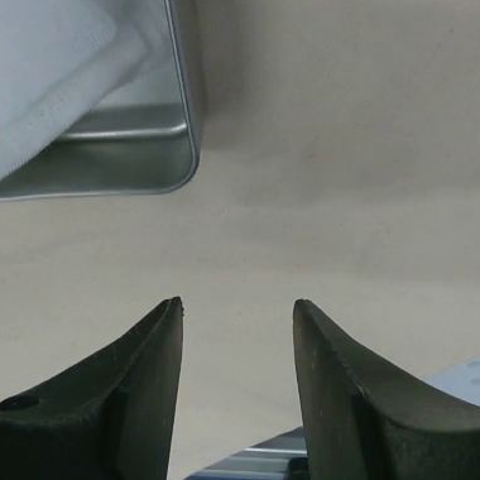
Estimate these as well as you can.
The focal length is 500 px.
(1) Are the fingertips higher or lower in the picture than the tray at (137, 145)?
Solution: The fingertips are lower in the picture.
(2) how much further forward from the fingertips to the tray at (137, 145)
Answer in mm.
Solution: About 41mm along the axis.
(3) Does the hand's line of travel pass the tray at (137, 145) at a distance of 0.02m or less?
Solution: No.
